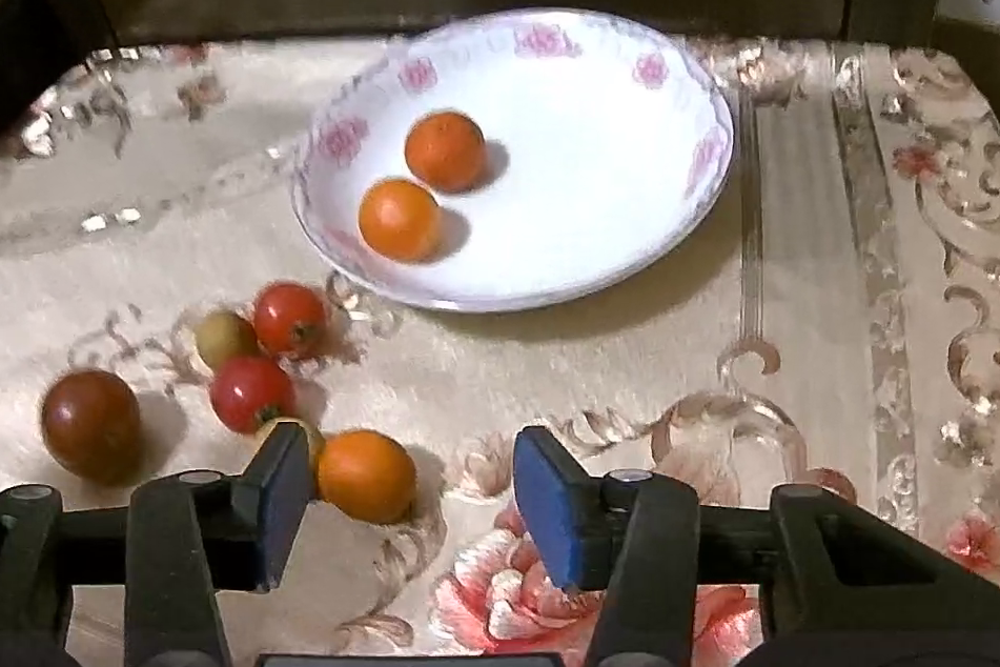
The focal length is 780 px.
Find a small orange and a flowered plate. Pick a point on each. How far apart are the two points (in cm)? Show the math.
Small orange: at (448, 145), depth ≈ 31.8 cm
Flowered plate: at (606, 126), depth ≈ 33.6 cm
Offset in the image plane ≈ 7.2 cm
Depth offset = 33.6 - 31.8 = 1.8 cm
Distance = √(offset in the image plane² + depth offset²) = √(7.2² + 1.8²) = 7.4 cm
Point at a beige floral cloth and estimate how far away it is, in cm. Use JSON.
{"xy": [857, 326], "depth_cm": 24.6}
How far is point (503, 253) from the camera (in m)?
0.304
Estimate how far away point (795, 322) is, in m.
0.256
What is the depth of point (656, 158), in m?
0.312
